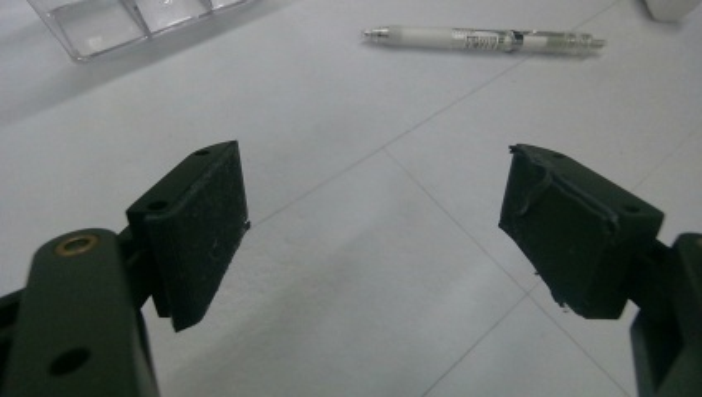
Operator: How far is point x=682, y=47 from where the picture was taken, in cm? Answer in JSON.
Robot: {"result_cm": 22.9}
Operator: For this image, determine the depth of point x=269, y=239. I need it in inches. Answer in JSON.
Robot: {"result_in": 6.1}
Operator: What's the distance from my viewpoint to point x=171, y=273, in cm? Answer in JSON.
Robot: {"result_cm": 7.4}
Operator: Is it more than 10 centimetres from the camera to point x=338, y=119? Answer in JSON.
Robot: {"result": true}
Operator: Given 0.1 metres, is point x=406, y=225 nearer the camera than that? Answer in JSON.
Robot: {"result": false}
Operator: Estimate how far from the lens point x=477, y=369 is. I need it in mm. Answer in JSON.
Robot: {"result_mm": 132}
